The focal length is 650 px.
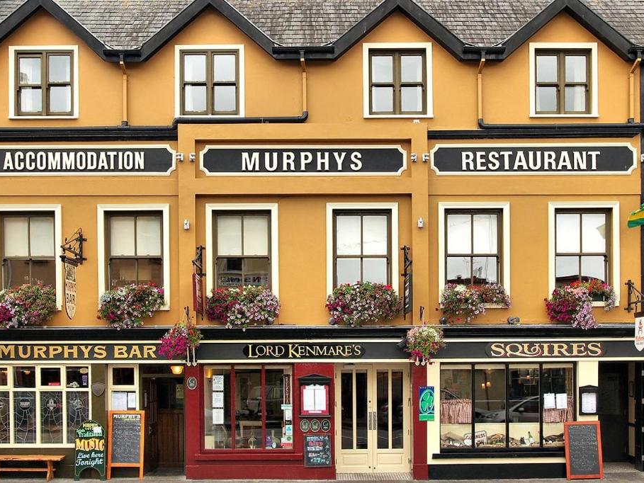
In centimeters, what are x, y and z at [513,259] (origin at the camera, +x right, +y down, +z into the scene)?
(403, 38, 1375)

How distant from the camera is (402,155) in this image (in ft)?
44.9

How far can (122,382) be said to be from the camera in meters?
13.8

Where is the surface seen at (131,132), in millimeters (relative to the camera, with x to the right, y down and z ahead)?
(-4004, -2285, 13666)

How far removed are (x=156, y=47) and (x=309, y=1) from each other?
12.5ft

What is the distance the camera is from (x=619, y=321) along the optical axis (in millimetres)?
13666

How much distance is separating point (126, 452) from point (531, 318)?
8.88 m

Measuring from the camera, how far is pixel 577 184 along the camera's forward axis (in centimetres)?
1376

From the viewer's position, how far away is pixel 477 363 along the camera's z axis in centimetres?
1385

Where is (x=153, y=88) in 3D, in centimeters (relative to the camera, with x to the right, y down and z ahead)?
(-360, -326, 1390)

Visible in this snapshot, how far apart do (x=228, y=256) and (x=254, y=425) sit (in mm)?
3614

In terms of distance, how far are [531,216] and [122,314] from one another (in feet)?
28.5

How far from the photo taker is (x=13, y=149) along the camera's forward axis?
1365 centimetres

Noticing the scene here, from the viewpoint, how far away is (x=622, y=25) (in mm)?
14428

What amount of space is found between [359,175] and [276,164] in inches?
68.7

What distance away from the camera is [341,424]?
46.2 feet

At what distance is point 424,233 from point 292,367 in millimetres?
3939

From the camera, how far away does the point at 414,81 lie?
14.1 m
